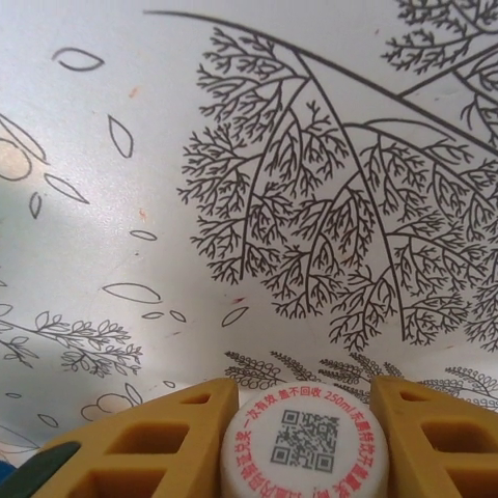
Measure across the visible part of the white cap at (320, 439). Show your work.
Real span ≈ 2.8 cm
Endpoints: (223, 439), (385, 439)
Span in pixels = 385 - 223 = 162 px
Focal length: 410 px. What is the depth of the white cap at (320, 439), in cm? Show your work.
Distance = focal length × real span / span in pixels = 410 × 2.8 / 162 = 7.1 cm
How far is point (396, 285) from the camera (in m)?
0.087
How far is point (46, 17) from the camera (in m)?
0.057
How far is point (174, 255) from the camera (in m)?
0.079
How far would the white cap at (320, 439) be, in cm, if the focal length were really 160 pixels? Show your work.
Distance = focal length × real span / span in pixels = 160 × 2.8 / 162 = 2.8 cm
